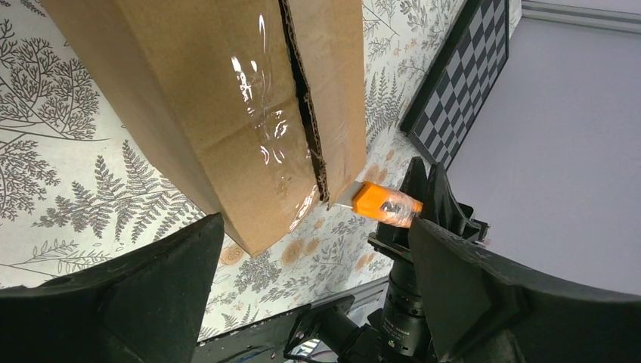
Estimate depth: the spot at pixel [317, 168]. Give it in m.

0.171 m from the camera.

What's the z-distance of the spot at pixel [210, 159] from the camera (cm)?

Roughly 12.2 cm from the viewpoint.

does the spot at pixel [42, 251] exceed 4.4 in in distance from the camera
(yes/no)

Yes.

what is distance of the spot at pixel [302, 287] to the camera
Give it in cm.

The spot at pixel [302, 287] sits about 50.3 cm away.

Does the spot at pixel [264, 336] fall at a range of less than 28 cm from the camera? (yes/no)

No.

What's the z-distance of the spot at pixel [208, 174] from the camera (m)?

Estimated at 0.125 m.

